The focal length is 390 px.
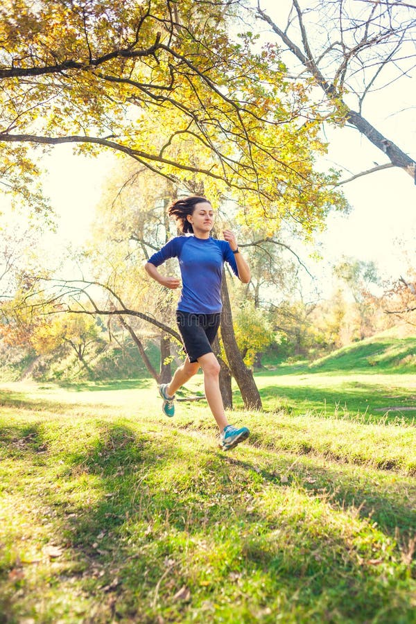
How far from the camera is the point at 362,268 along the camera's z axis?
60438 millimetres

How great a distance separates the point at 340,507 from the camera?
8.65 feet

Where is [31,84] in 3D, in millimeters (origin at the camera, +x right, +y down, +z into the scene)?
(-2898, -3740, 6480)

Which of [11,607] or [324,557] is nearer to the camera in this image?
[11,607]

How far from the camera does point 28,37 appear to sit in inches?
188

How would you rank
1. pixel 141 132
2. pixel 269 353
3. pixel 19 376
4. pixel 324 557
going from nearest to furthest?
pixel 324 557 < pixel 141 132 < pixel 19 376 < pixel 269 353

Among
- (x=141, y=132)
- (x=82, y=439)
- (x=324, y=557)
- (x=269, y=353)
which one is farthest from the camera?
(x=269, y=353)

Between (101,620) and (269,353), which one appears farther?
(269,353)

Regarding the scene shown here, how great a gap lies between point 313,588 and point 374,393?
1689 cm

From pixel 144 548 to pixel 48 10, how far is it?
18.6 ft

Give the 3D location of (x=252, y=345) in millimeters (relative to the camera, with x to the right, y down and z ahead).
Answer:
(2128, 1600, 18781)

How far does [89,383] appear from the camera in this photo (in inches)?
1244

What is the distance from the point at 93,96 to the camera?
5957mm

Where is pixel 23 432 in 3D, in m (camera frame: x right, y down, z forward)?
(-2.57, 1.68, 5.52)

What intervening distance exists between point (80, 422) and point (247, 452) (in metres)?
2.72

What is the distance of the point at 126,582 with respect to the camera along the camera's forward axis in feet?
6.41

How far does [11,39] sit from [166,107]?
2.52m

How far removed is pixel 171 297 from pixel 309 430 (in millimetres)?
8999

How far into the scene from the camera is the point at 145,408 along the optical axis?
1327cm

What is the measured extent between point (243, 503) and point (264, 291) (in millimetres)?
28294

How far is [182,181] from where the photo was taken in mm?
11133

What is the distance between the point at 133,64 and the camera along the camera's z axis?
5715 millimetres
